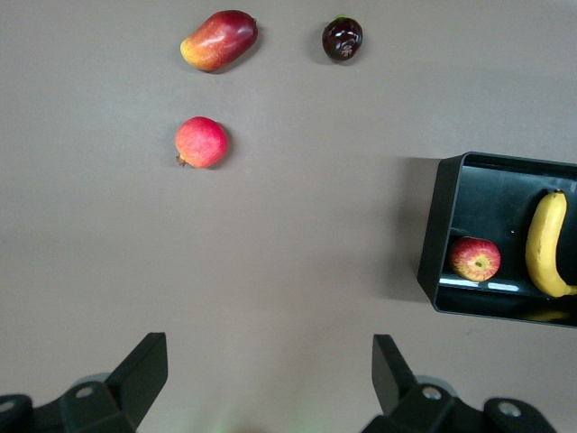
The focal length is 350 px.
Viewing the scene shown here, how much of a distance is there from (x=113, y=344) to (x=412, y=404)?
0.70 m

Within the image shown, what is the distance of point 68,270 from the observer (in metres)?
0.64

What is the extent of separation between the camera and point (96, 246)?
2.062 feet

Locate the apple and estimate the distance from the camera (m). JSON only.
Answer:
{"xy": [474, 258], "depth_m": 0.552}

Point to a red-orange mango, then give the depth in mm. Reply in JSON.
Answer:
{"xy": [218, 39], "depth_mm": 514}

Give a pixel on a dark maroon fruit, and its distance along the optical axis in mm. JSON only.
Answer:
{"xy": [342, 37], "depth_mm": 513}

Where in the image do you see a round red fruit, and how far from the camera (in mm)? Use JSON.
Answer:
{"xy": [202, 142], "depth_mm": 527}

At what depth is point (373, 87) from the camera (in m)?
0.57

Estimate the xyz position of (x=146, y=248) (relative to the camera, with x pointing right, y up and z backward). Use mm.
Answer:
(-261, -51, -627)

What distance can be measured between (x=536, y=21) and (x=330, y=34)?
1.104 feet

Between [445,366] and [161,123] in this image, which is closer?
[161,123]

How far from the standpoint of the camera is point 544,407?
0.66 m

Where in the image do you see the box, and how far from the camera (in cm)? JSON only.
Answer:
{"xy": [432, 253], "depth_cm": 56.6}

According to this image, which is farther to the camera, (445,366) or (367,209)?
(445,366)

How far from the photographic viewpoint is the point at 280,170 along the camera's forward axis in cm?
59.8

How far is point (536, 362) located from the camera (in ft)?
2.13

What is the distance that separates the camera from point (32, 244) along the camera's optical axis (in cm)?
63.0

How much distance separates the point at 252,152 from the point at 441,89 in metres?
0.33

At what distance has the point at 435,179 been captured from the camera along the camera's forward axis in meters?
0.60

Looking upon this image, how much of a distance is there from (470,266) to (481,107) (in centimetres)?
26.3

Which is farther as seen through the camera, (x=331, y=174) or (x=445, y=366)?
(x=445, y=366)

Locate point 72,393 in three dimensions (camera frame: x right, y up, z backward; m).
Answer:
(-0.065, -0.052, -0.103)
